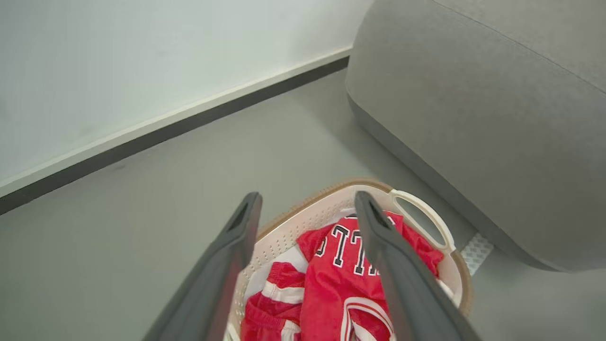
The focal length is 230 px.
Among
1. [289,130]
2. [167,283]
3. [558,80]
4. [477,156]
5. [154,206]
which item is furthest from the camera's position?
[289,130]

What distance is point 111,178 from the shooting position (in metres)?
0.518

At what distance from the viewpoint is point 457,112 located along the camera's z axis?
13.62 inches

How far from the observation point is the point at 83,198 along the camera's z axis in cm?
48.8

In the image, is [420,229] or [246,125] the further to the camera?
[246,125]

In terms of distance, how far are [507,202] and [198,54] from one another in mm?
636

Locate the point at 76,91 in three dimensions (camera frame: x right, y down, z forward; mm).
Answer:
(-415, -165, 400)

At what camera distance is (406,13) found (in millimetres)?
358

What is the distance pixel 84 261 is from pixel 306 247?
1.401 ft

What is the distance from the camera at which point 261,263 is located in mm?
359

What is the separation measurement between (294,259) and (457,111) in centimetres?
34.7

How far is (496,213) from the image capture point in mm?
371

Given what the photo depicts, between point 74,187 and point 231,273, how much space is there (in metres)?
0.656

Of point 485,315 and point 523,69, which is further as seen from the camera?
point 485,315

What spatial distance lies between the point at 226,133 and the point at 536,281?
2.525 feet

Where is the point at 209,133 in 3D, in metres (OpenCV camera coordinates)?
(-0.248, -0.125, 0.603)

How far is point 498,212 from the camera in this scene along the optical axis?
0.367 m

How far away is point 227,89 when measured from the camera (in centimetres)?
58.6

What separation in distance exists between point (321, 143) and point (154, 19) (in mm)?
421

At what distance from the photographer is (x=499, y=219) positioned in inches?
14.69

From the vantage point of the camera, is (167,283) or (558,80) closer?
(558,80)

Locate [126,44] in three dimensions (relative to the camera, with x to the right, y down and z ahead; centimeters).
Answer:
(-31.8, -24.6, 39.7)

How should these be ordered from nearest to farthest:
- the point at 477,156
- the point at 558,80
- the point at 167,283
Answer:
the point at 558,80
the point at 477,156
the point at 167,283
